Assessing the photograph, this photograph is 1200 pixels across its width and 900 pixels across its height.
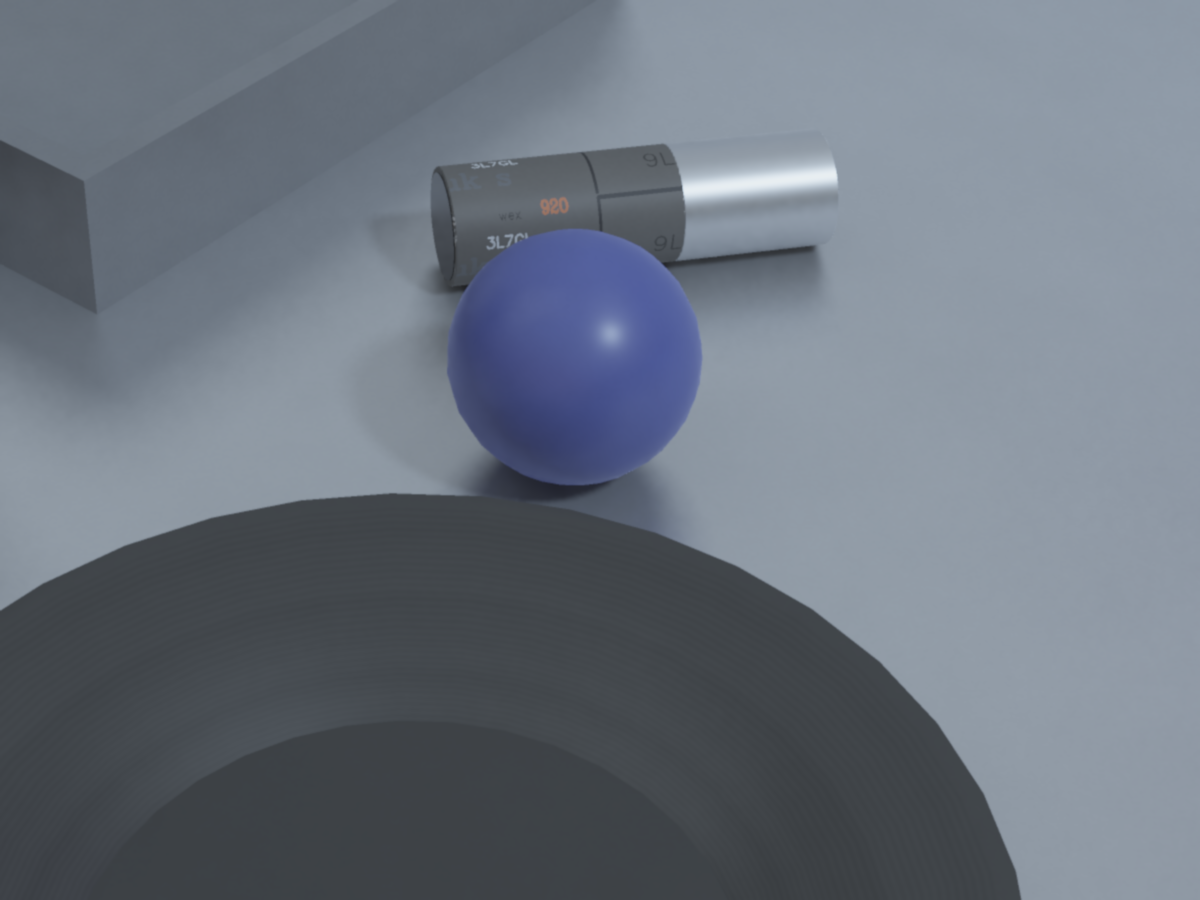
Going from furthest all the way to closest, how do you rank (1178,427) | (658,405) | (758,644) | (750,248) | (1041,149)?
(1041,149) > (750,248) > (1178,427) > (658,405) > (758,644)

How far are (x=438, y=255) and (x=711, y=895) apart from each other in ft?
0.495

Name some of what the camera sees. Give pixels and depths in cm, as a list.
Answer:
- battery (642,199): 40.7 cm

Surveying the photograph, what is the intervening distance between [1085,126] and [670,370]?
0.502 ft

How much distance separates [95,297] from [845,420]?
5.06 inches

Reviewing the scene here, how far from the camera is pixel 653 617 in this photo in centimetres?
33.1

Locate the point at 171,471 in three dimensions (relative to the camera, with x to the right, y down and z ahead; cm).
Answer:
(-6.8, 0.3, 37.1)

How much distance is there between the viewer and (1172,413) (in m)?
0.397

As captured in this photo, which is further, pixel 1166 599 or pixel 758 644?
pixel 1166 599

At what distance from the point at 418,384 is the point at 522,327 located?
48 millimetres

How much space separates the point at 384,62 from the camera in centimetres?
44.2

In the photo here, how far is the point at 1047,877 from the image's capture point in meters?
0.315

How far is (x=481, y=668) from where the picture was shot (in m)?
0.329

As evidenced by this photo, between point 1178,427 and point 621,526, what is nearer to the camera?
point 621,526

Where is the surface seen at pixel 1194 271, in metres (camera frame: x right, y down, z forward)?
(0.109, -0.033, 0.430)

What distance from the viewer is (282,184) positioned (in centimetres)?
43.1

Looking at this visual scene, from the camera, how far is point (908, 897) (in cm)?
29.4

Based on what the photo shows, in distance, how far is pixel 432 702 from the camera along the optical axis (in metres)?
0.327
